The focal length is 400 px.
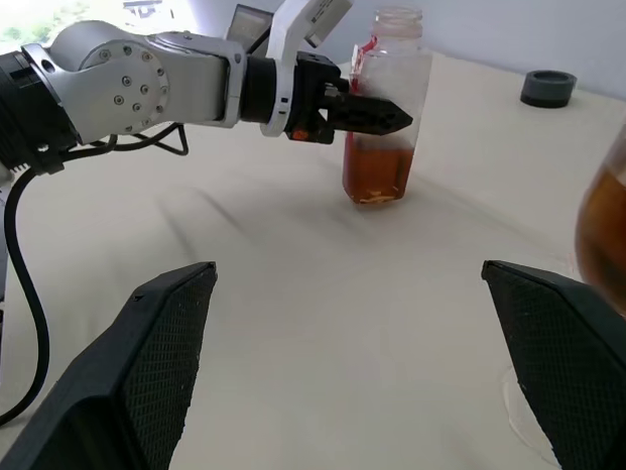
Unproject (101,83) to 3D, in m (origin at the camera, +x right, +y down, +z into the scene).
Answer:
(-0.125, -0.090, 0.232)

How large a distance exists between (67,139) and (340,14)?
203 mm

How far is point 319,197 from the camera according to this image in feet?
1.276

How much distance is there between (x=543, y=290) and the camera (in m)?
0.077

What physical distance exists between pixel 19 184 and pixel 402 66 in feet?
0.884

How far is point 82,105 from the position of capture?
231 millimetres

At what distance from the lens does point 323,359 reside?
0.242 m

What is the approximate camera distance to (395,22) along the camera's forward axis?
29.0 centimetres

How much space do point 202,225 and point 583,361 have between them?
1.099 ft

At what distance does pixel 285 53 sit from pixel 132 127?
0.385ft

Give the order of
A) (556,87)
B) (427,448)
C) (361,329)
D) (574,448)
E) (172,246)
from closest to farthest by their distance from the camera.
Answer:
(574,448)
(427,448)
(361,329)
(172,246)
(556,87)

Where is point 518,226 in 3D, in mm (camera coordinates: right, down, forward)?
(174, -7, 336)

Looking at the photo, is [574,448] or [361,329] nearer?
[574,448]

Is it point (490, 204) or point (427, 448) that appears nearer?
point (427, 448)

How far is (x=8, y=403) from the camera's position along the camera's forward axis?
0.235m

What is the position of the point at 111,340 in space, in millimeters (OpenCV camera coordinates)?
(-33, 17, 64)

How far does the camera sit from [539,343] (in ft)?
0.263

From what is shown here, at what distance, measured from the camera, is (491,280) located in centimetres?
10.0

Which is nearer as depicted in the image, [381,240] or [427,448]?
[427,448]

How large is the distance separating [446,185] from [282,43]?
0.683ft

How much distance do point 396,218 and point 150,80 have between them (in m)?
0.222

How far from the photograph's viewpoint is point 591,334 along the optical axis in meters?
0.066

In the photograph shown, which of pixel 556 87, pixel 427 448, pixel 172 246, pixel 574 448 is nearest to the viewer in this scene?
pixel 574 448
